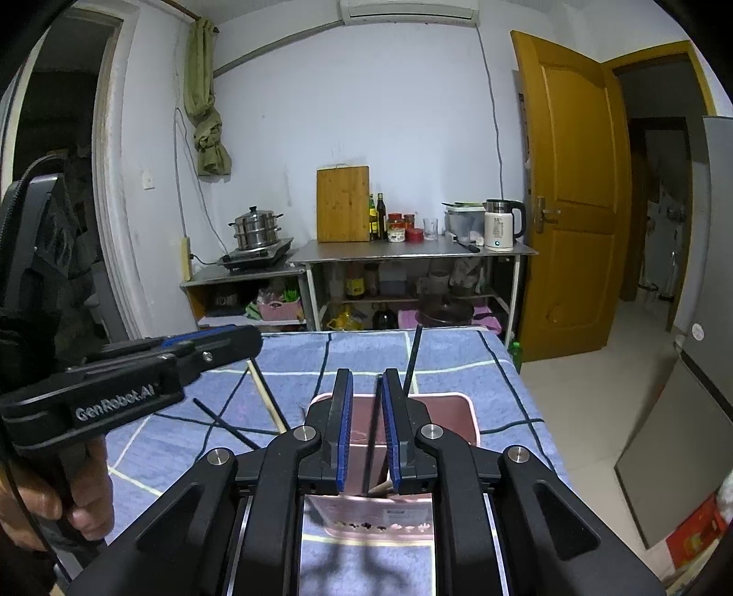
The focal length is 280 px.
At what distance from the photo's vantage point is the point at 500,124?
4.226ft

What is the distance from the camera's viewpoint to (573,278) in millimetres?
1288

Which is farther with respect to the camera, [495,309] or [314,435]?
[495,309]

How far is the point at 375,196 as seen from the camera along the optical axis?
5.059 feet

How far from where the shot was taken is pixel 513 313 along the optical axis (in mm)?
1310

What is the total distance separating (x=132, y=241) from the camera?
949 mm

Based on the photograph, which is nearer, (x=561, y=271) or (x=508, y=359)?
(x=508, y=359)

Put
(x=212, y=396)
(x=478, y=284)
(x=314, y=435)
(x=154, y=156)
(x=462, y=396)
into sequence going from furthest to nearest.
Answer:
(x=478, y=284)
(x=154, y=156)
(x=212, y=396)
(x=462, y=396)
(x=314, y=435)

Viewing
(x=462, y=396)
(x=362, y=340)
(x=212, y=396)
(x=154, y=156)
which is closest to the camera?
(x=462, y=396)

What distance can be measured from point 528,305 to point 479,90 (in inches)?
51.91

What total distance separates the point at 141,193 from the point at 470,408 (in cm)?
151.8

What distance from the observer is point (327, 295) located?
1.613 metres

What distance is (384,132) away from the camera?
139.2cm

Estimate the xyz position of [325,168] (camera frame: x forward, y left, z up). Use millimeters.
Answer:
(1500, 222, 821)

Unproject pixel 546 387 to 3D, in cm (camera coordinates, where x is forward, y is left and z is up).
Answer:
(127.7, -100.9, -43.7)

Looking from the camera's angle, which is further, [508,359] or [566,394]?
[566,394]

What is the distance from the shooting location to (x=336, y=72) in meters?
1.241

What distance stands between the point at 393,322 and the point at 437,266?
427 millimetres

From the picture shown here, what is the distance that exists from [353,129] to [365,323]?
1.177 metres

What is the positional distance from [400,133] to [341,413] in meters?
1.677

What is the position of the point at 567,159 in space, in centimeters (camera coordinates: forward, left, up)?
(102.5, -106.0, 77.2)

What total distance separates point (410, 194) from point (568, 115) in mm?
1071

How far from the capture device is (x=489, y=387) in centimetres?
42.6
